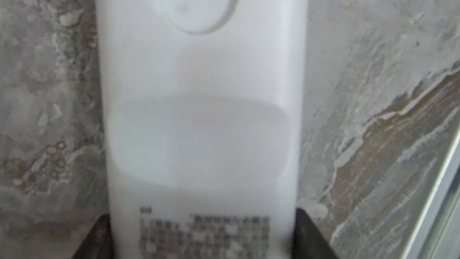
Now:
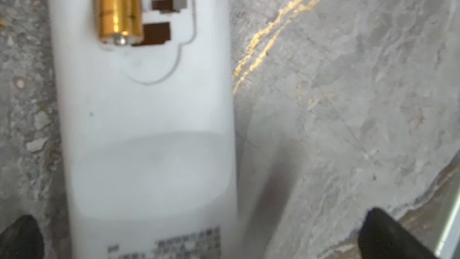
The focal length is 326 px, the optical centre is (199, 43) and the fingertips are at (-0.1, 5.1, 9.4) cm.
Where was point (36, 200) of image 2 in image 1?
[77, 81]
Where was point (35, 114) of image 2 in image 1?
out of view
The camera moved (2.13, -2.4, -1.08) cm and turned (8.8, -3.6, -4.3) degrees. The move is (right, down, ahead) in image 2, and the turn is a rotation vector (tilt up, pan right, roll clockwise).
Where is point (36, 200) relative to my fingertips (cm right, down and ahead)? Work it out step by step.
Same point in image 1: (77, 81)
Lens distortion: small, but non-square pixels can throw off triangulation
Depth ≈ 10.1 cm
Right of the camera ≈ -5.0 cm
Down from the camera ≈ 4.5 cm
Offset = (right, down, depth) - fingertips = (-5.0, 4.5, 10.1) - (-0.1, 5.1, 9.4) = (-4.9, -0.6, 0.7) cm
Between the fingers? maybe
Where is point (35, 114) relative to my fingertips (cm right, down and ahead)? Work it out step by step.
Same point in image 1: out of view, so can't triangulate
Depth ≈ 9.8 cm
Right of the camera = (x - centre x) * depth / focal length = (35 - 199) * 9.8 / 326 = -4.9 cm
Down from the camera = (y - centre y) * depth / focal length = (114 - 43) * 9.8 / 326 = 2.1 cm
Offset = (right, down, depth) - fingertips = (-4.9, 2.1, 9.8) - (-0.1, 5.1, 9.4) = (-4.8, -3.0, 0.4) cm
Between the fingers? no
